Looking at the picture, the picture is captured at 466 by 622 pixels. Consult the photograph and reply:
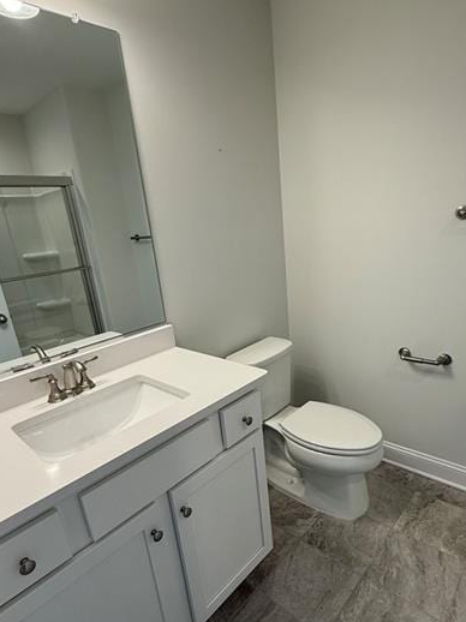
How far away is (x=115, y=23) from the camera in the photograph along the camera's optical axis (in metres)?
1.42

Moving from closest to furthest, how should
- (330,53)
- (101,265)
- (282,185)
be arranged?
(101,265)
(330,53)
(282,185)

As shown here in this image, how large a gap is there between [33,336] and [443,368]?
1679mm

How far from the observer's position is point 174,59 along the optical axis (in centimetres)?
159

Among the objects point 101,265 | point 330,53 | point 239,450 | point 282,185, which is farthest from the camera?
point 282,185

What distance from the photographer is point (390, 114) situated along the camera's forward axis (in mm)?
1644

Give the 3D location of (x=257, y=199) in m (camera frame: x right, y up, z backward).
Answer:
(0.13, 0.54, -1.97)

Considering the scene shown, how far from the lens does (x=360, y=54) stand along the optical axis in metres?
1.68

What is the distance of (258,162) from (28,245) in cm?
118

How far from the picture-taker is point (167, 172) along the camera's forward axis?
158 cm

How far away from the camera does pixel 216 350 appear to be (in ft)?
6.04

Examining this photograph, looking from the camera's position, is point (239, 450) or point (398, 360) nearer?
point (239, 450)

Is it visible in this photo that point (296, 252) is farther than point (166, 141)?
Yes

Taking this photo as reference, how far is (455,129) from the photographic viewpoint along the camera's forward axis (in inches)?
58.8

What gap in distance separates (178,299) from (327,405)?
875 mm

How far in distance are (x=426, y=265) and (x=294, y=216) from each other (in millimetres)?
731

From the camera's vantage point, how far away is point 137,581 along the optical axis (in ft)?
3.04

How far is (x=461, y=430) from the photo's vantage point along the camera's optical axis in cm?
169

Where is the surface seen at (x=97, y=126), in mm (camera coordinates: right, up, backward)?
(-468, 634, -1417)

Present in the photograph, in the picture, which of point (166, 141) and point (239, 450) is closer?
point (239, 450)

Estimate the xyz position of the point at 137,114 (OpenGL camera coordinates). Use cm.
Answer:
(-35, 71, -149)

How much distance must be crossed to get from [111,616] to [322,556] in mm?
913

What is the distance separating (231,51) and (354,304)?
127 centimetres
